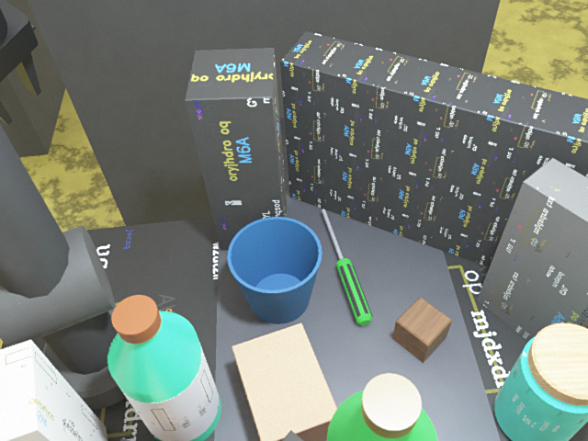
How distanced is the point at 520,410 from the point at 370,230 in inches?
9.91

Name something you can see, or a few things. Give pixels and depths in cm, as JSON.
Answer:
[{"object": "box", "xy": [285, 386], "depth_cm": 46.3}]

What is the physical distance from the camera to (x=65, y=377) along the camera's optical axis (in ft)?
1.604

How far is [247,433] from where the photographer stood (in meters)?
0.485

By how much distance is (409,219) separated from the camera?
588 mm

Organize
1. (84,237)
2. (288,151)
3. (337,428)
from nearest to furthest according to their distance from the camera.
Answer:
(337,428)
(84,237)
(288,151)

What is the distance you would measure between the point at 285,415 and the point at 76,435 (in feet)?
0.514

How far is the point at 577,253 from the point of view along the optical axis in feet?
1.389

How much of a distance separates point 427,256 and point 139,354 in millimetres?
336

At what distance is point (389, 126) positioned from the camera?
0.510m

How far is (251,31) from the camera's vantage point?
0.797 m

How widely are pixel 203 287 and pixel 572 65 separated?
1.809m

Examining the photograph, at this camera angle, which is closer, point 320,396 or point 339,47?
point 320,396

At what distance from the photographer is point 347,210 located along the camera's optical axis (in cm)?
62.7

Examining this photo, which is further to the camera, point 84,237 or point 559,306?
point 559,306

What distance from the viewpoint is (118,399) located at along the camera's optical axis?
1.646ft

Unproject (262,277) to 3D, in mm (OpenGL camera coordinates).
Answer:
(-33, -59, -580)

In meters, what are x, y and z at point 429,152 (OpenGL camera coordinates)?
(0.124, 0.062, -0.510)
